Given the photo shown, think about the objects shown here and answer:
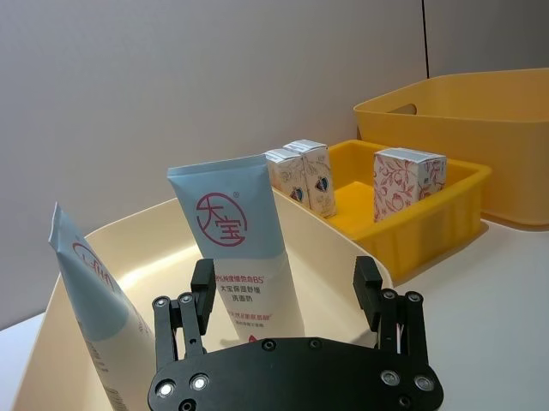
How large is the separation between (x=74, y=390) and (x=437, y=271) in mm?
335

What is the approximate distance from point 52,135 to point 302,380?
416 mm

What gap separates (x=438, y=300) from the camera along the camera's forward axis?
0.968 feet

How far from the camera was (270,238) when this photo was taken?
0.692 feet

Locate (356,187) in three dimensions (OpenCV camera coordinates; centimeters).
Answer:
(13.0, -3.1, 53.0)

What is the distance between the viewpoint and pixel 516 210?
0.343m

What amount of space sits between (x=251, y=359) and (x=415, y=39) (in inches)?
23.00

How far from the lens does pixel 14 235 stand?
1.336ft

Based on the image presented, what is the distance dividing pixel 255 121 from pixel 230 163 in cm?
29.4

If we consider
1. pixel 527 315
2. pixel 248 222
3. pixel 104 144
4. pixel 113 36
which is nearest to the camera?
pixel 248 222

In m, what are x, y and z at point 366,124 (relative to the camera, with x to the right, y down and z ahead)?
(0.136, -0.120, 0.492)

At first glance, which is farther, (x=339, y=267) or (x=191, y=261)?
(x=191, y=261)

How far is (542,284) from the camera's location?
0.280m

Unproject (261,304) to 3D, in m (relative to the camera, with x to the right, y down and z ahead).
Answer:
(-0.008, 0.066, 0.228)

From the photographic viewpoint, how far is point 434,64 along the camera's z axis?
0.570 m

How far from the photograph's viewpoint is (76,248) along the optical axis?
0.195 metres

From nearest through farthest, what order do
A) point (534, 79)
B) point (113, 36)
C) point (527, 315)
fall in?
point (527, 315), point (113, 36), point (534, 79)

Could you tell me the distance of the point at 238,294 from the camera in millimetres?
233

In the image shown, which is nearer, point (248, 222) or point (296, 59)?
point (248, 222)

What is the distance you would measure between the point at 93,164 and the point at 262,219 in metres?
0.310

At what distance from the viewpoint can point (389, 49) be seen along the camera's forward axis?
1.724 ft

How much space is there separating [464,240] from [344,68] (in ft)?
0.997

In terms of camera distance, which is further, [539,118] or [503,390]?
[539,118]
